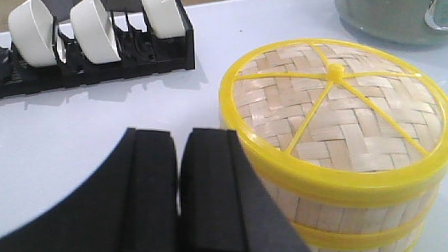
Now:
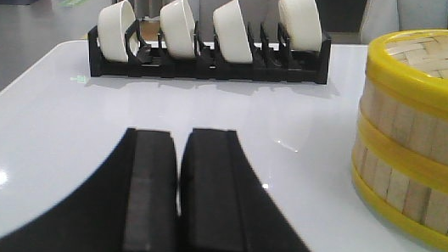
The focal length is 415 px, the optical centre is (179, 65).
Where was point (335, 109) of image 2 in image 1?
[204, 104]
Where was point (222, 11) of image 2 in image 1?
[79, 10]
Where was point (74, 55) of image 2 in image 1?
out of view
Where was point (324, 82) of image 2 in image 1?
[193, 67]
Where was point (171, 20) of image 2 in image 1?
[22, 31]
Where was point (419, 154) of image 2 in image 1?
hidden
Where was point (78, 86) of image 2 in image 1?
out of view
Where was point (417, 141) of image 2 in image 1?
hidden
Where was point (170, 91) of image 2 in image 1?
[39, 112]
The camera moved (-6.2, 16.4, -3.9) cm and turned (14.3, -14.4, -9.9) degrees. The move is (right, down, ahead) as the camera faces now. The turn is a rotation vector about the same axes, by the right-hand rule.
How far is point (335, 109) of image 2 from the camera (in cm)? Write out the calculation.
Match in image 1: (204, 104)
Lens distortion: small
Without the rotation = (204, 104) rotated by (-14.3, 14.4, 9.9) degrees = (300, 232)
Disparity in y = 232 − 109 = 123 px
Pixels from centre = 232 − 65 = 167 px
Depth = (focal length × move down − pixels from centre × move ahead) ÷ disparity = (415 × 16.4 − 167 × (-3.9)) ÷ 123 = (6806 − (-651.3)) ÷ 123 = 7457.3 ÷ 123 = 60.6 cm
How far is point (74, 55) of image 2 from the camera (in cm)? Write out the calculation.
Match in image 1: out of view, so can't triangulate
Depth ≈ 84.1 cm
